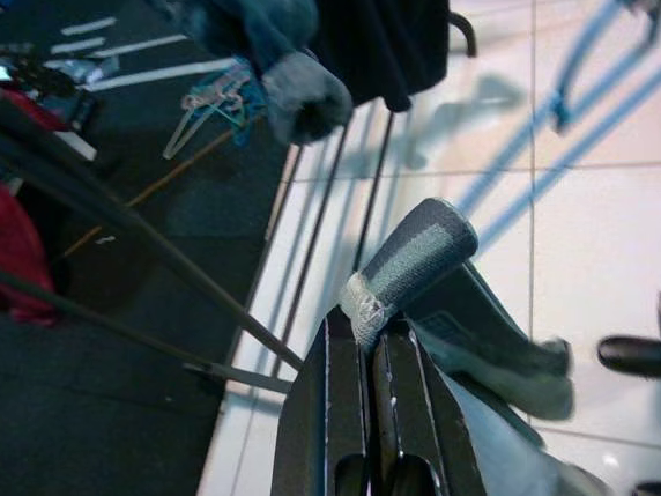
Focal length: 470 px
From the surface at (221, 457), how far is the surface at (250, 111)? Somewhere around 96.0 centimeters.
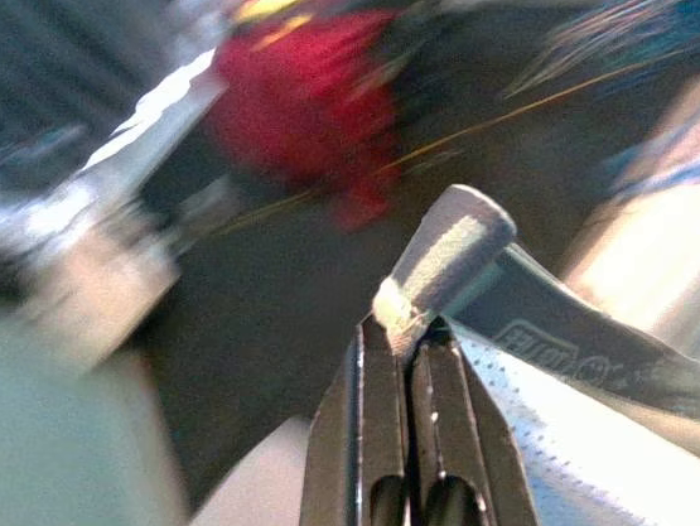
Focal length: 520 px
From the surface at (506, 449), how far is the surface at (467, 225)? Somewhere around 3.7 centimeters.
